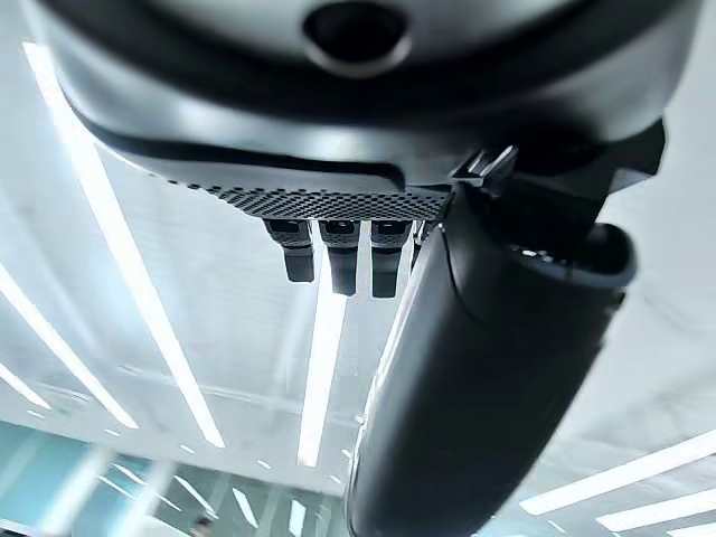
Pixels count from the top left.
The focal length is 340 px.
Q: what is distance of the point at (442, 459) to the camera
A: 2.8 inches.
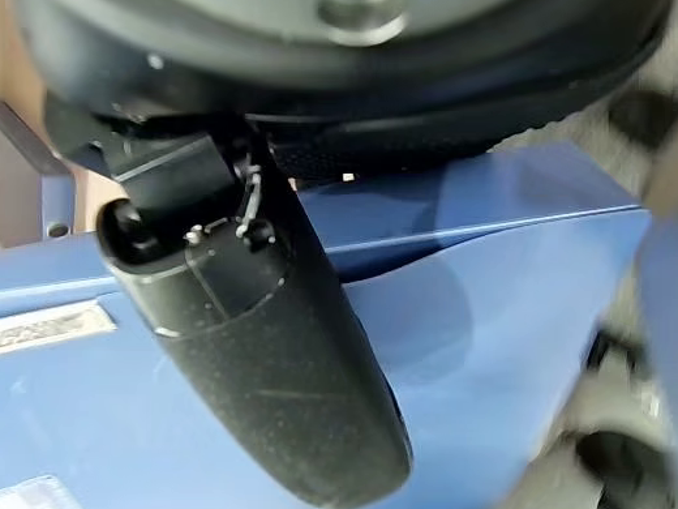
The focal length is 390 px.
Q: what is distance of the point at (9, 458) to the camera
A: 4.6 inches.
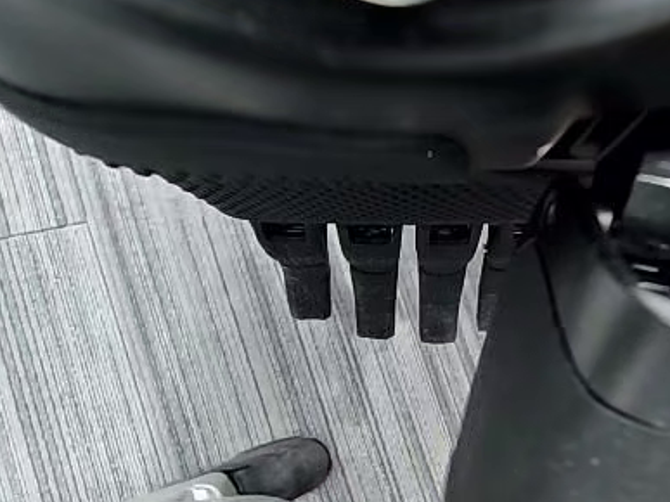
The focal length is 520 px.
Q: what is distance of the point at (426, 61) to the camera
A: 2.0 inches.
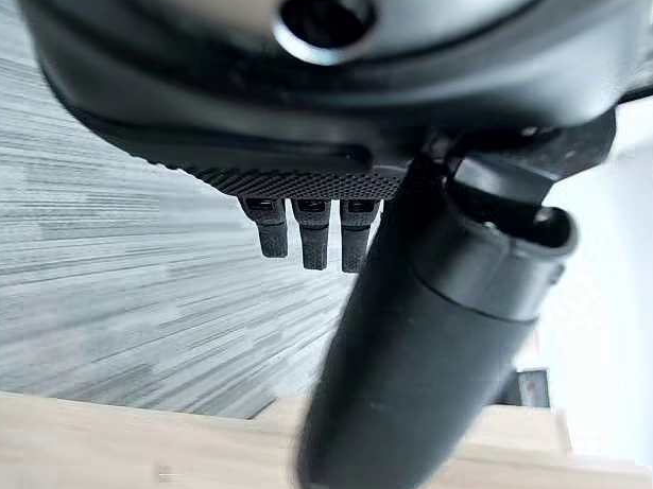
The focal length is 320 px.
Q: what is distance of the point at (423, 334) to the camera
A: 2.3 inches.
